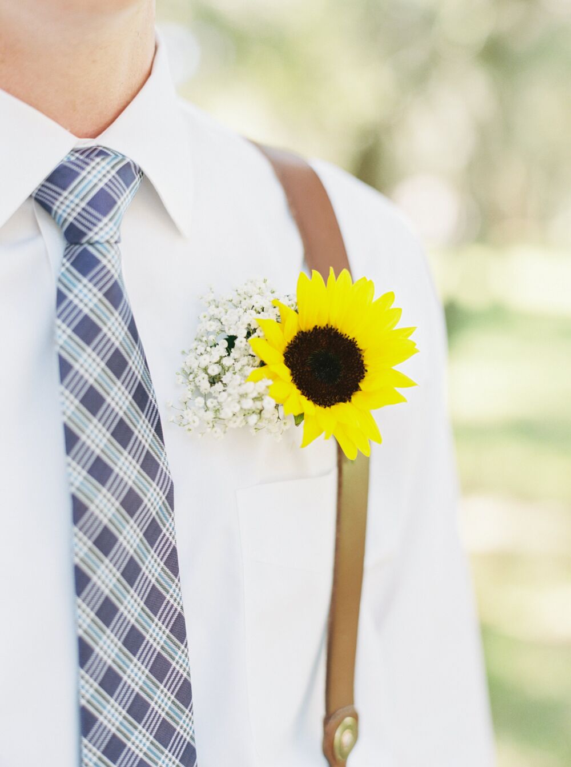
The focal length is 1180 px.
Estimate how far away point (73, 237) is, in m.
0.508
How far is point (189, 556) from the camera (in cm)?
54.3
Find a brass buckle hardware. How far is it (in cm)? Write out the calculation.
Location: (345, 738)
Edge pixels: (340, 760), (351, 717)
Size in pixels = √((351 - 340)² + (760 - 717)²) = 44 px
Physical size ≈ 2.2 cm
Depth = focal length × physical size / size in pixels = 1180 × 2.2 / 44 = 59.0 cm
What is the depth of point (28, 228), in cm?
51.9
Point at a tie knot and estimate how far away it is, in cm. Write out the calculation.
Location: (89, 194)
Edge pixels: (58, 225), (127, 157)
Size in pixels = √((127 - 58)² + (225 - 157)²) = 97 px
Physical size ≈ 4.2 cm
Depth = focal length × physical size / size in pixels = 1180 × 4.2 / 97 = 51.1 cm
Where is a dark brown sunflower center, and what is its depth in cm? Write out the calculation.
Location: (325, 365)
Edge pixels: (296, 333), (353, 394)
Size in pixels = √((353 - 296)² + (394 - 333)²) = 83 px
Physical size ≈ 3.8 cm
Depth = focal length × physical size / size in pixels = 1180 × 3.8 / 83 = 54.0 cm
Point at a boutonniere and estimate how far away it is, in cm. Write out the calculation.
Location: (295, 361)
Edge pixels: (178, 375), (414, 348)
Size in pixels = √((414 - 178)² + (375 - 348)²) = 238 px
Physical size ≈ 10.8 cm
Depth = focal length × physical size / size in pixels = 1180 × 10.8 / 238 = 53.5 cm
